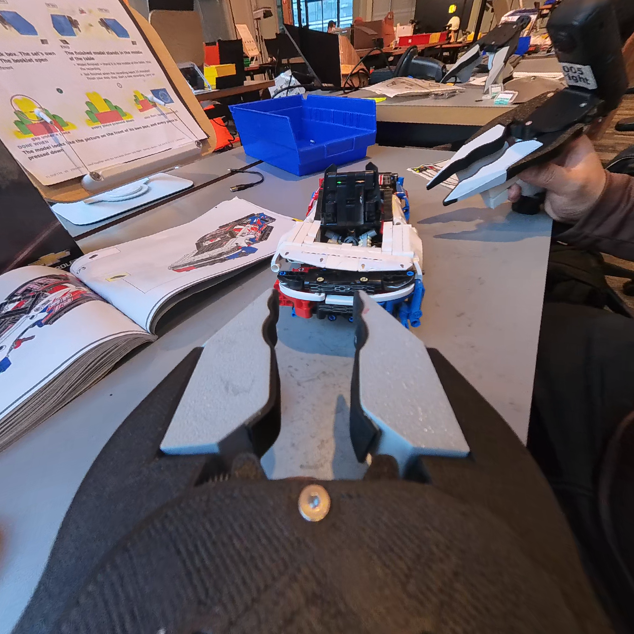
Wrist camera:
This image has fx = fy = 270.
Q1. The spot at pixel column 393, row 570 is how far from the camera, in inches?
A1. 1.7 in

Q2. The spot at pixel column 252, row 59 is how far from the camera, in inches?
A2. 187.5 in

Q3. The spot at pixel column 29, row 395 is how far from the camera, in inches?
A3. 7.3 in

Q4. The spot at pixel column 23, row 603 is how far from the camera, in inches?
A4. 5.1 in

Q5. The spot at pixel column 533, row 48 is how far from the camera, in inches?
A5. 80.2 in

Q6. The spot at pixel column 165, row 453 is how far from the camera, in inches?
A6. 2.4 in

